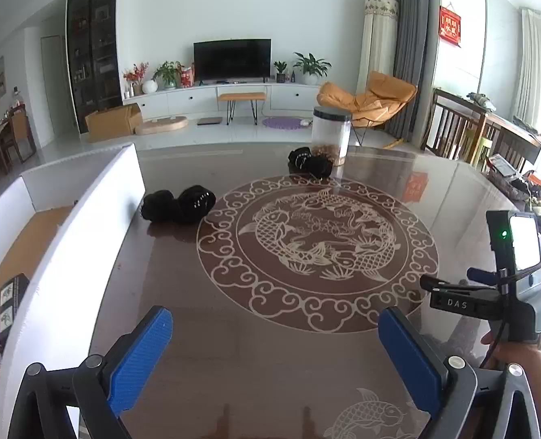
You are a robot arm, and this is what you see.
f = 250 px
- Guess how far the glossy counter @ (x=320, y=361) is from the lens. If it isn't there, say null.
- Roughly 0.20 meters.
- From the camera, how far is the point at (x=109, y=58)?
- It's roughly 2.11 meters from the lens.
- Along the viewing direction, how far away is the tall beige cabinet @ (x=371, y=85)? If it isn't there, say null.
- null
- From the point at (x=227, y=283), how far is the point at (x=177, y=107)?
- Around 2.87 meters.
